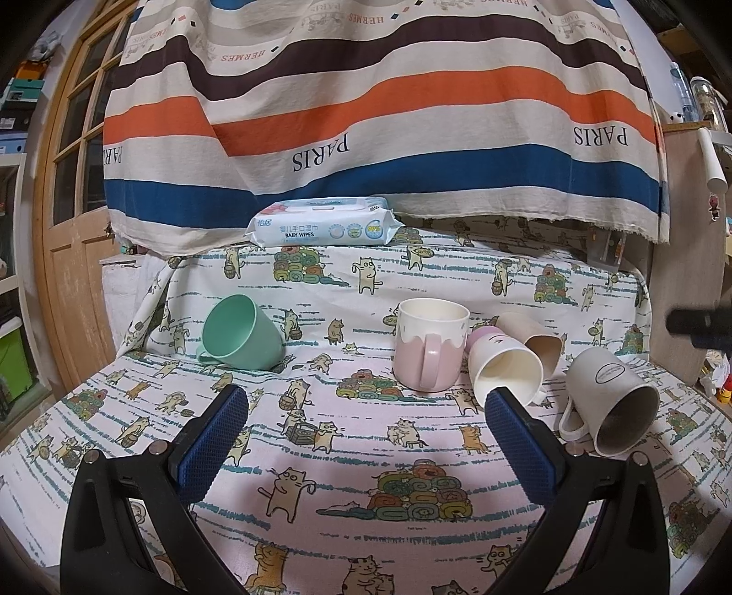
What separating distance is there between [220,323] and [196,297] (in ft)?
0.30

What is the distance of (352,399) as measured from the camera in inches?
11.94

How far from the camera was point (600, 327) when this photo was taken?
15.91 inches

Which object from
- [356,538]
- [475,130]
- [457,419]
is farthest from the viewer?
[475,130]

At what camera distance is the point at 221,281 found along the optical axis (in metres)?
0.40

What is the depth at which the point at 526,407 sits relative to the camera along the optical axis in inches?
10.89

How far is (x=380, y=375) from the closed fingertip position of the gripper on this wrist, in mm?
231

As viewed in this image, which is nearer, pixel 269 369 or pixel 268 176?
pixel 269 369

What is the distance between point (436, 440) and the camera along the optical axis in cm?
23.9

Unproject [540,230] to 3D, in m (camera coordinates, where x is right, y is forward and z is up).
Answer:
(0.389, 0.520, 0.167)

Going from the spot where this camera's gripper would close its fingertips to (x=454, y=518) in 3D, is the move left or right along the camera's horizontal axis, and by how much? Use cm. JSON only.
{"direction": "right", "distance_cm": 6.5}

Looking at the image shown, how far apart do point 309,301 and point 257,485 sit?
26.8 cm

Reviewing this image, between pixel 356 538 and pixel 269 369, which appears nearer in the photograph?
pixel 356 538

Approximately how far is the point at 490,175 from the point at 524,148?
0.07 metres

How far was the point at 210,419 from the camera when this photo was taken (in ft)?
0.26

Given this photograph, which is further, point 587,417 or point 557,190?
point 557,190

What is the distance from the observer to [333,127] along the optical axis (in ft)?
1.34

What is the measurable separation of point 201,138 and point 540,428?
0.48 metres

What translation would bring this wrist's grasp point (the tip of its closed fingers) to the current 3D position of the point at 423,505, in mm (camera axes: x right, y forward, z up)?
(44, 37, -113)

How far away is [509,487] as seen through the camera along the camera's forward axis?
0.17 meters

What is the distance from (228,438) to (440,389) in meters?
0.27

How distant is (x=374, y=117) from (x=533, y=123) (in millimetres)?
250

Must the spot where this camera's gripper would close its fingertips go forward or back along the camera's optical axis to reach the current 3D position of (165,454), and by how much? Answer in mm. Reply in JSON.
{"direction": "back", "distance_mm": 72}

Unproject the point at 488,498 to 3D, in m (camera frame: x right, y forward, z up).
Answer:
(0.096, 0.165, -0.149)

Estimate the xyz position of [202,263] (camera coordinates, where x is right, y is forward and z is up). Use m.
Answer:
(-0.253, 0.385, 0.066)

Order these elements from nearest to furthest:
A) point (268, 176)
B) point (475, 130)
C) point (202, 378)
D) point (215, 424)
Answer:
1. point (215, 424)
2. point (202, 378)
3. point (475, 130)
4. point (268, 176)

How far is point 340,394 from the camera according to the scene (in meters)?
0.31
